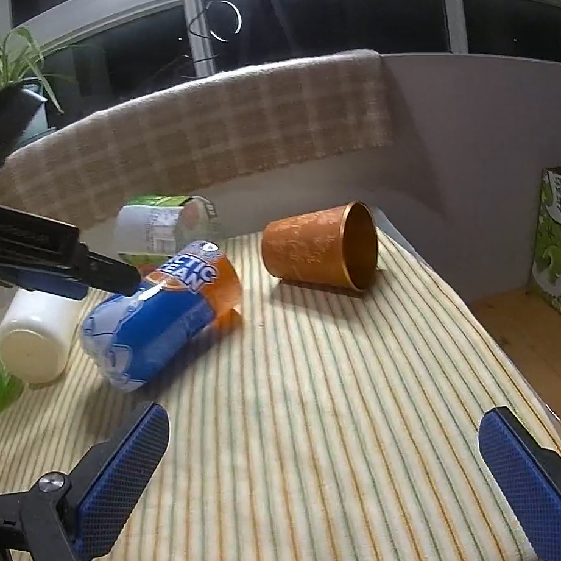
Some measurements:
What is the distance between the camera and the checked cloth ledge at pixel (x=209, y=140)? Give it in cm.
Roughly 40.4 centimetres.
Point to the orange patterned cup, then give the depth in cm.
(x=321, y=256), 28.8 centimetres
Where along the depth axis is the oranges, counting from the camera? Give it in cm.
I don't see any oranges in this image.
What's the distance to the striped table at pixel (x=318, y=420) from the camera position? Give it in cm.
Approximately 21.2 centimetres.
